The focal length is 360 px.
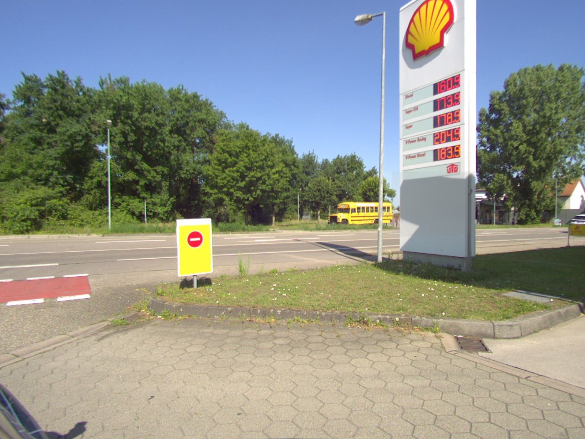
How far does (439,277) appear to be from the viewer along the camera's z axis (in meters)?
8.12

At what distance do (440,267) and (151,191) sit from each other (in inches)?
1413

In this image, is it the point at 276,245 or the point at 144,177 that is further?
the point at 144,177

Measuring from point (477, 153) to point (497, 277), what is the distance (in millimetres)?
2817

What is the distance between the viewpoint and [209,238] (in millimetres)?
6767

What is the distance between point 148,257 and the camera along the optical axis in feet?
38.1

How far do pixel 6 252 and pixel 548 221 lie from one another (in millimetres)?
88140

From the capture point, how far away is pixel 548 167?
56.1 meters

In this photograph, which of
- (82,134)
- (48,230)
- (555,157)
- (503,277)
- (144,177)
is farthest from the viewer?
(555,157)

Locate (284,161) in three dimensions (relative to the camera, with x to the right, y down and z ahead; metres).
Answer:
(-0.91, -6.49, 41.83)

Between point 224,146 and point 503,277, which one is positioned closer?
point 503,277

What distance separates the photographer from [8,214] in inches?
1011

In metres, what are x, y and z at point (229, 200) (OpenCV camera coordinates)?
(-5.60, -1.66, 32.27)

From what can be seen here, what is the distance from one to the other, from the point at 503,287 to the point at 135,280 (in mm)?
7425

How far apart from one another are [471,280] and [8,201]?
100.0 feet

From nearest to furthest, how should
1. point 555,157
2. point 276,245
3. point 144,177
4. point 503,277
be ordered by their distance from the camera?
point 503,277 → point 276,245 → point 144,177 → point 555,157

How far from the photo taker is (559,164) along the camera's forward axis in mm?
59784

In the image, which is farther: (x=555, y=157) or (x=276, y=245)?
(x=555, y=157)

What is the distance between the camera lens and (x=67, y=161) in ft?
110

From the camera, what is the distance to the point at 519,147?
5547 cm

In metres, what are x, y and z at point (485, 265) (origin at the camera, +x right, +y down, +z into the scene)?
(5.11, 1.19, 9.64)

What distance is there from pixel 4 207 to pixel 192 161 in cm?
1620

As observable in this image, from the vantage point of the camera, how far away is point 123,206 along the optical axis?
3474 centimetres
